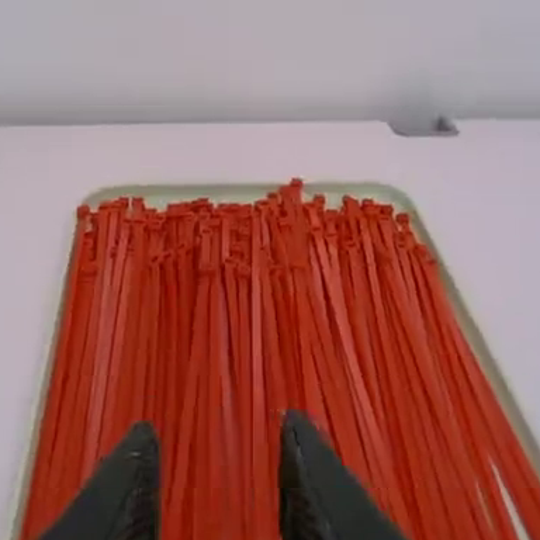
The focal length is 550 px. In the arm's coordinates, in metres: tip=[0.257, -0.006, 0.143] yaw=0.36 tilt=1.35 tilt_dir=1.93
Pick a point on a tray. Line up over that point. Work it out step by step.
Tray: at (68, 267)
Spot straight below the gripper: below the picture
Error right in the picture ≈ -0.103 m
Error up in the picture ≈ 0.230 m
Picture right, in the arm's axes = (cos(yaw), sin(yaw)) = (cos(0.36), sin(0.36)) = (0.936, 0.352)
Picture up, in the arm's axes = (-sin(yaw), cos(yaw)) = (-0.352, 0.936)
Move = error right × picture right + error up × picture up = -0.103 × (0.936, 0.352) + 0.230 × (-0.352, 0.936) = (-0.177, 0.179) m
Target = tip + move = (0.257, -0.006) + (-0.177, 0.179) = (0.080, 0.173) m
Distance to move = √((-0.177)² + 0.179²) = 0.252 m
Lined up to begin with (within 0.02 m)? 0.252 ≥ 0.02, so no
